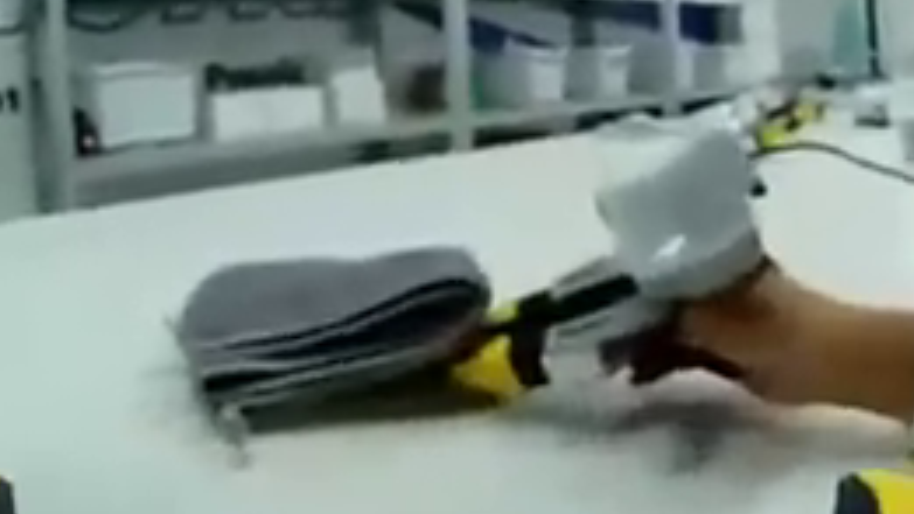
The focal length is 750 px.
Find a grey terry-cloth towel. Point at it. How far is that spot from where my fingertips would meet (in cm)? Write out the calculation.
Where the fingertips would meet: at (398, 443), depth ~ 12.4 cm
Grey terry-cloth towel: at (278, 333), depth ~ 39.4 cm
Forward = object depth - fingertip depth = 39.4 - 12.4 = 27.0 cm
Right of the fingertips ~ -7.1 cm
Down from the fingertips ~ 4.6 cm
Straight-line distance = sqrt(forward**2 + right**2 + down**2) = sqrt(27.0**2 + (-7.1)**2 + 4.6**2) = 28.3 cm
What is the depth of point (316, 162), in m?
3.189
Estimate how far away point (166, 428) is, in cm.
38.5
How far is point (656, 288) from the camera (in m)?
0.324
